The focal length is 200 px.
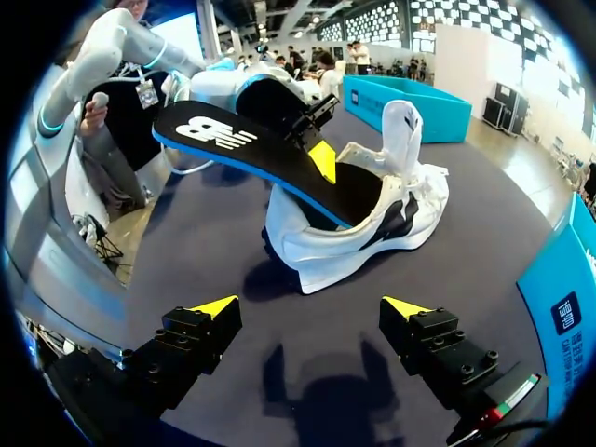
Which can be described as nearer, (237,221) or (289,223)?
(289,223)

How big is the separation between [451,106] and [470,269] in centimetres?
44.4

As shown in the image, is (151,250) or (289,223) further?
(151,250)

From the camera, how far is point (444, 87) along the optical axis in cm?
325.7

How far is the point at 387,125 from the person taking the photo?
0.620ft

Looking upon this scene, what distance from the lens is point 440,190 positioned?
220mm

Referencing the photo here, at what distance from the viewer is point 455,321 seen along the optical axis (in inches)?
2.57

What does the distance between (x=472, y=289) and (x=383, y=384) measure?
0.169m

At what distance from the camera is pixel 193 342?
60 millimetres

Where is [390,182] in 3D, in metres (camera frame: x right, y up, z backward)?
(0.076, 0.045, -0.173)

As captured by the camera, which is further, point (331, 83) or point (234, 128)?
point (331, 83)

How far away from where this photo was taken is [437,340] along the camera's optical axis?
0.197ft

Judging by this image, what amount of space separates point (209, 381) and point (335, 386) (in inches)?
5.60

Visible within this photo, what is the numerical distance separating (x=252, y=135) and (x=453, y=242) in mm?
292

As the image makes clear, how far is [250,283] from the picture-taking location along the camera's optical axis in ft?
0.774

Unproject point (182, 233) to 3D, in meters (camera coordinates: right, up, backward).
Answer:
(-0.241, -0.008, -0.310)

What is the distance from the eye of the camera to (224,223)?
12.29 inches

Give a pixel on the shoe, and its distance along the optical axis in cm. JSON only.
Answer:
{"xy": [372, 228], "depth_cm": 18.3}
